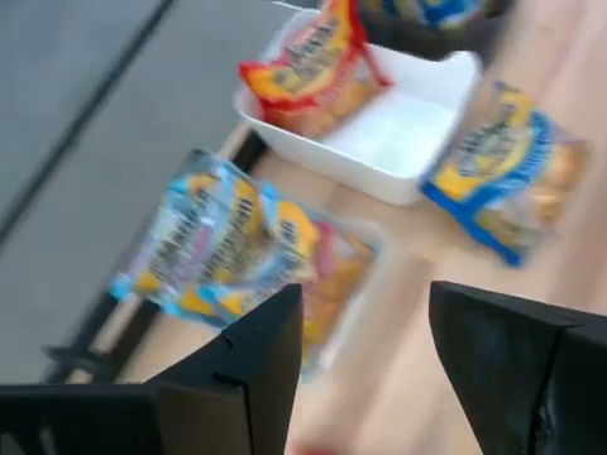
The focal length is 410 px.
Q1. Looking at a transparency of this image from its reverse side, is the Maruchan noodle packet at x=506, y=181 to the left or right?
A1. left

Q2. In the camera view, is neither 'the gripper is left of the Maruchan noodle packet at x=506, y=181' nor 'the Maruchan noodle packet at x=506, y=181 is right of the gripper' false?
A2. yes

